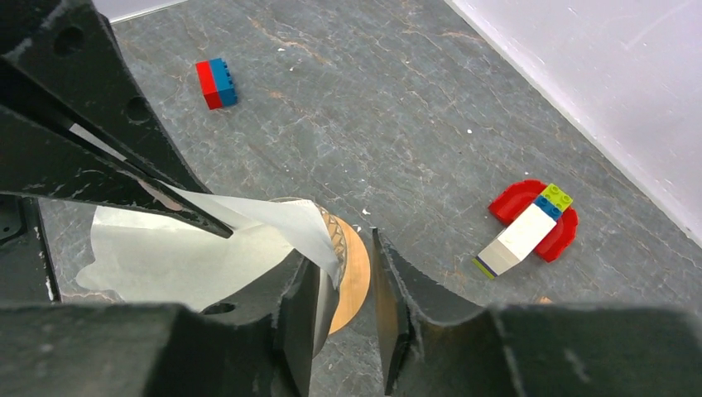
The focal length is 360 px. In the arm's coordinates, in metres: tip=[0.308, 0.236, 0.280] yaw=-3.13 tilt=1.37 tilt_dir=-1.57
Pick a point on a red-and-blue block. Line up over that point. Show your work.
Red-and-blue block: pixel (217, 83)
Spot straight below the gripper: (334, 315)
Gap right in the picture: about -0.169 m
Gap up in the picture: about 0.322 m
Picture right, in the arm's axes = (cos(yaw), sin(yaw)) = (cos(-3.13), sin(-3.13)) = (-1.000, -0.012)
Picture up, in the arm's axes = (-sin(yaw), cos(yaw)) = (0.012, -1.000)
Move = gap right * picture right + gap up * picture up = -0.169 * (-1.000, -0.012) + 0.322 * (0.012, -1.000) = (0.173, -0.320) m
Target = tip + move = (0.308, 0.236) + (0.173, -0.320) = (0.481, -0.084) m
Distance to move = sqrt(0.173^2 + (-0.320)^2) = 0.364 m
Lined up to begin with (within 0.02 m)? 0.364 >= 0.02, so no
